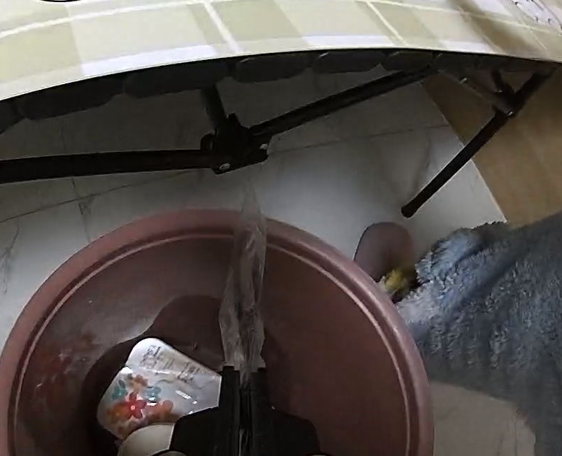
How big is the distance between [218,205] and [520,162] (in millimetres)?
621

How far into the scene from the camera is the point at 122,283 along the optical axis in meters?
0.271

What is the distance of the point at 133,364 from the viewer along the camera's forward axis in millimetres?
402

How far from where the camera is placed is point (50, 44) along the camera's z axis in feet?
0.323

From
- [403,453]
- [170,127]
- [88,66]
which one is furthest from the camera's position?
[170,127]

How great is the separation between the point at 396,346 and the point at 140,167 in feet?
0.669

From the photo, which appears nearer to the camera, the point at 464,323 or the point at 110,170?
the point at 110,170

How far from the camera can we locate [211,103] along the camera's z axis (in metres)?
0.334

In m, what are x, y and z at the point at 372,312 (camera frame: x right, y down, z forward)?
(0.061, 0.054, 0.278)

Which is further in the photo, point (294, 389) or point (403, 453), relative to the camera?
point (294, 389)

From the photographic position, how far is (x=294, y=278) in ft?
0.981

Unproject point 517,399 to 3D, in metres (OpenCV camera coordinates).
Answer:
(0.182, 0.123, 0.276)

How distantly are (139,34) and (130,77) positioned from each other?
0.65 inches

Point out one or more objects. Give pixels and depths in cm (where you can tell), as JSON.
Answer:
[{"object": "brown trash bin", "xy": [359, 363], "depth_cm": 30.5}, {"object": "clear plastic wrapper", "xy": [245, 292]}, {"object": "round pale cap", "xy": [143, 444]}, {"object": "flower-printed pouch", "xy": [146, 384], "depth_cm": 39.8}]

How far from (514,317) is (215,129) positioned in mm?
274

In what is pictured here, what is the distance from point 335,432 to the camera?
0.342 metres

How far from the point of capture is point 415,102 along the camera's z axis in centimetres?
94.4

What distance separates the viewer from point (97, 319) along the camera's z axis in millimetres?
282
